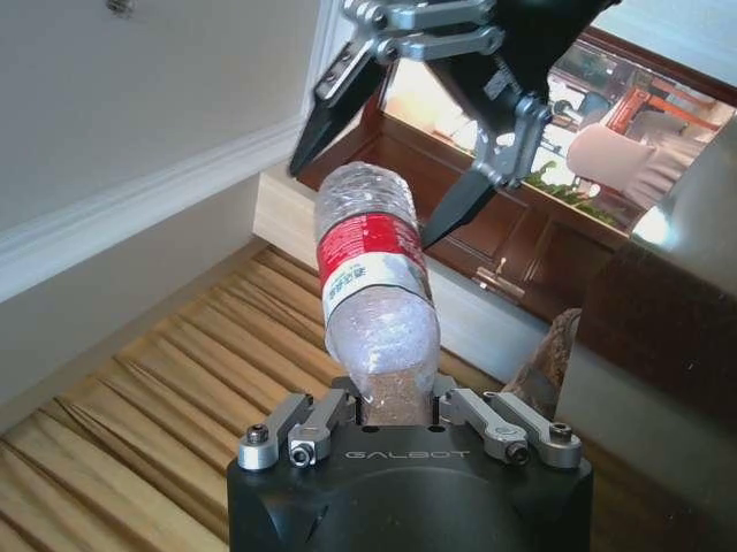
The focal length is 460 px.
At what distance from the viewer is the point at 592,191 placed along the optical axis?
1.92 metres

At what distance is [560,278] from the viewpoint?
190.6 centimetres

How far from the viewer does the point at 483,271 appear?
1.96 m

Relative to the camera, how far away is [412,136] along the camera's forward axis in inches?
84.71

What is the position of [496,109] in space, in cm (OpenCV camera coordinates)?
(6.3, -8.6, 22.5)

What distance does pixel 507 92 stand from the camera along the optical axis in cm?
22.0

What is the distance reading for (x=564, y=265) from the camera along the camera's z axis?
75.46 inches

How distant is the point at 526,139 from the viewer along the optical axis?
242 millimetres

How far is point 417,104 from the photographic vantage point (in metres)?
2.12

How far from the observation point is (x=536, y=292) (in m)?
1.92

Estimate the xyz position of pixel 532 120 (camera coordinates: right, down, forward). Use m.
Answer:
(0.083, -0.083, 0.232)

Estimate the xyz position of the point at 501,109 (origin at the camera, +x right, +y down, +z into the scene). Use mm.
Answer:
(65, -86, 226)
